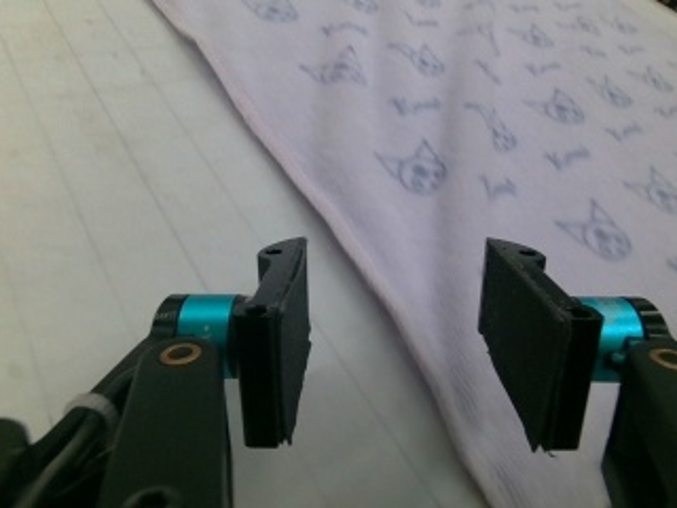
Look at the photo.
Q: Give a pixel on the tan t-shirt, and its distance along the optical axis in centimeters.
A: This photo doesn't show any tan t-shirt.
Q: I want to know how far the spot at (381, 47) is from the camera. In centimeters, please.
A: The estimated depth of the spot at (381, 47) from the camera is 22.9 cm.
